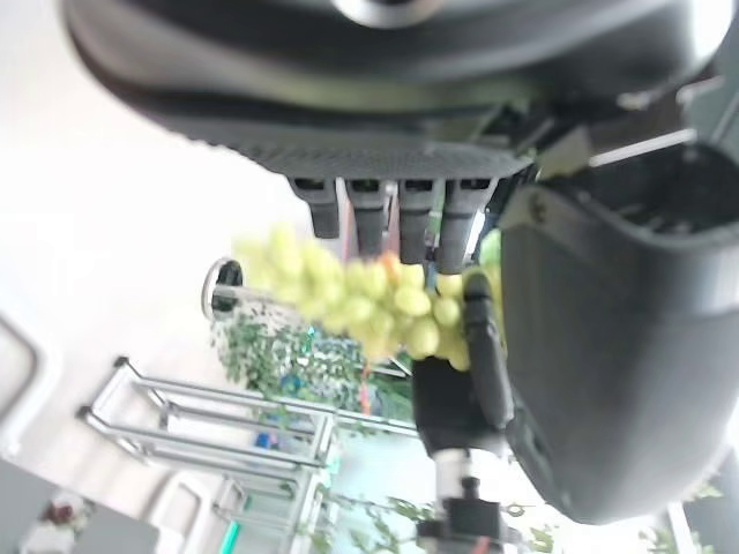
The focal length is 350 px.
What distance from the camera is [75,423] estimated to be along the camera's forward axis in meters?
0.93

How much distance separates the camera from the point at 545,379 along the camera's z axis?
7.5 centimetres

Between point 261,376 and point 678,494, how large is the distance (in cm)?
174.9

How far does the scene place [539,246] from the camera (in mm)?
64

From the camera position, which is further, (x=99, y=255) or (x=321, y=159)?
(x=99, y=255)

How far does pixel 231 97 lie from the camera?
0.05 metres

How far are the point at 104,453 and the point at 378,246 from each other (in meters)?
1.34

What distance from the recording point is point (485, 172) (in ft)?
0.24

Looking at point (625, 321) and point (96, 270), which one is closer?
point (625, 321)

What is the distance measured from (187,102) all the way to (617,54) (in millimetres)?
60

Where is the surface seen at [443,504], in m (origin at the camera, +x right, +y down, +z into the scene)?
(0.042, 0.154, 0.249)

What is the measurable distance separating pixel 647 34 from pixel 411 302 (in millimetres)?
169

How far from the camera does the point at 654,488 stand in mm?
70

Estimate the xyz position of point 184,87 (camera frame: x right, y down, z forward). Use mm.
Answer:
(-29, -29, 51)

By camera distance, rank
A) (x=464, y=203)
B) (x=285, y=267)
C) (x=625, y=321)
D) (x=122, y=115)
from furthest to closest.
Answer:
1. (x=122, y=115)
2. (x=285, y=267)
3. (x=464, y=203)
4. (x=625, y=321)

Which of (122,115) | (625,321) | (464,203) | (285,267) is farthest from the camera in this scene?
(122,115)

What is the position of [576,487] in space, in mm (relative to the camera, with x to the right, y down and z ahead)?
(43, 45, 79)

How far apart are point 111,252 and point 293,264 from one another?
3.301 feet

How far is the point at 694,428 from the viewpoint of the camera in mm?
60

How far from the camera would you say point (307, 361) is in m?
1.64

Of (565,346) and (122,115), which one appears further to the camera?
(122,115)

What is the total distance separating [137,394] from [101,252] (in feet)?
1.52

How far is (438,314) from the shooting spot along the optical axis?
0.692ft
